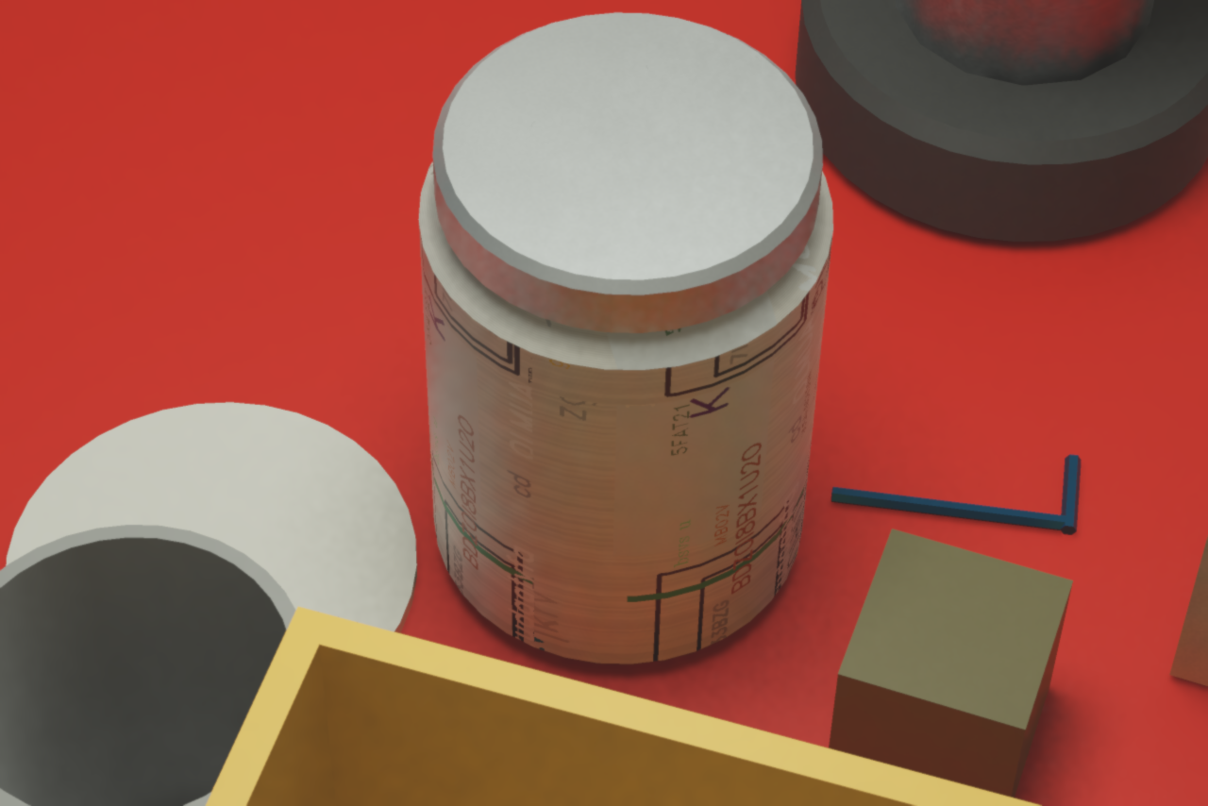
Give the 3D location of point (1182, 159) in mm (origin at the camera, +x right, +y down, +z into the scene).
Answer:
(141, -59, 745)

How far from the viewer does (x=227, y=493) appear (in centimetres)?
69.3

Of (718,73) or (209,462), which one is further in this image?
(209,462)

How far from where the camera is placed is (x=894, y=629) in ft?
2.062

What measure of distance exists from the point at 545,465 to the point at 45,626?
10.3 cm

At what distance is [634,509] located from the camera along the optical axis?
62.0 centimetres

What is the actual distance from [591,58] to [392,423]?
0.133m

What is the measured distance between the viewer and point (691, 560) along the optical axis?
0.638 metres

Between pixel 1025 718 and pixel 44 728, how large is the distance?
19.5cm

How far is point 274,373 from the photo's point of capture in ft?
2.365

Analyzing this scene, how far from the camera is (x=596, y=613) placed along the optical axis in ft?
2.128

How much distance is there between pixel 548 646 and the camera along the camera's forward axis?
662 mm

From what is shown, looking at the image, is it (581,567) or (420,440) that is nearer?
(581,567)

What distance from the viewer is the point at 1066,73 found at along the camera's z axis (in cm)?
73.4

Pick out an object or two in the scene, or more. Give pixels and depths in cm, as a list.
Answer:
- jar (623, 333): 58.5 cm

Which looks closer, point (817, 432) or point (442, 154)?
point (442, 154)

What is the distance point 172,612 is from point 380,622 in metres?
0.086

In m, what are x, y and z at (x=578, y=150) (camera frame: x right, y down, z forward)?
(-0.005, -0.049, 0.595)
